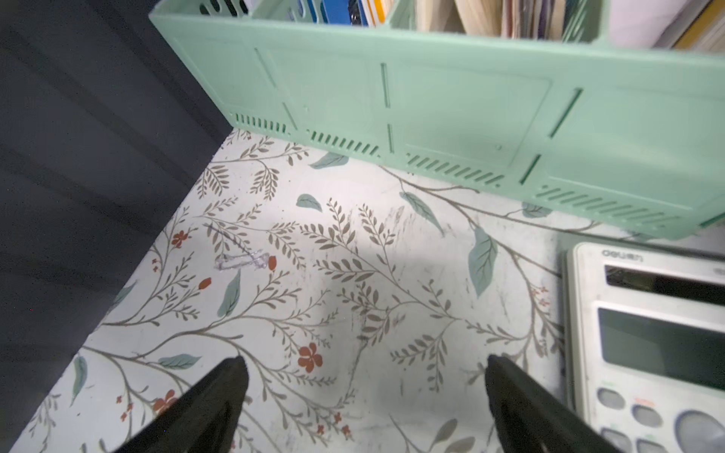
**Depth reading at the spot at (580, 412)?
(A) 2 centimeters (B) 11 centimeters (C) 4 centimeters (D) 7 centimeters**
B

**Depth check: is the spot at (603, 38) in front of the spot at (411, 356) from the camera's point of view?
(A) Yes (B) No**
A

**Judging from the image, how far is the spot at (580, 412) from the spot at (398, 199)?
(A) 6 centimeters (B) 14 centimeters (C) 3 centimeters (D) 1 centimeter**
B

**From the viewpoint of this shot, is the spot at (431, 86) under 20 centimeters away?
(A) Yes (B) No**
A

**how far between the spot at (222, 331) and the spot at (411, 356)
(A) 46 centimeters (B) 23 centimeters (C) 12 centimeters**
C

**How far off is the spot at (398, 199) from whoever took this picture?
(A) 8 centimeters (B) 18 centimeters**
B

**I'm checking: the spot at (222, 331) further than 8 centimeters from the camera?
(A) No (B) Yes**
B

**I'd like to know the distance between the spot at (431, 86) and the spot at (603, 38).
(A) 13 centimeters (B) 1 centimeter (C) 6 centimeters (D) 3 centimeters**
C

